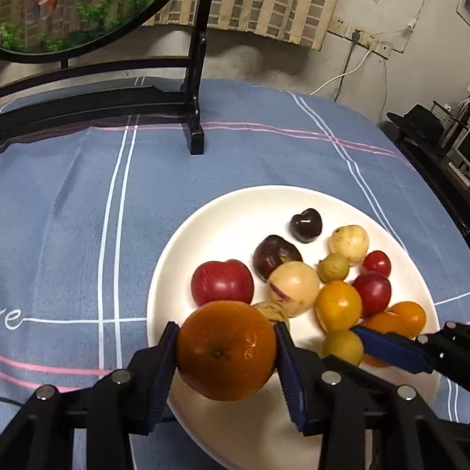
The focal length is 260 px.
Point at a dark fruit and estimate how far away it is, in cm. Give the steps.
Position in the image: (306, 225)
Edge pixels: (300, 213), (313, 240)
Apparent span = √((313 - 300)² + (240 - 213)²) = 30 px
Real span ≈ 2.7 cm
Distance from the camera = focal length × real span / apparent span = 260 × 2.7 / 30 = 23.4 cm
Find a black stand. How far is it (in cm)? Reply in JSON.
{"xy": [44, 114], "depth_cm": 25.4}
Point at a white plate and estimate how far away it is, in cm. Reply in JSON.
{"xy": [252, 435], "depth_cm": 13.9}
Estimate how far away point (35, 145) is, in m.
0.273
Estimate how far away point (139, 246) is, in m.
0.216
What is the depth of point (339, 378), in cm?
7.5
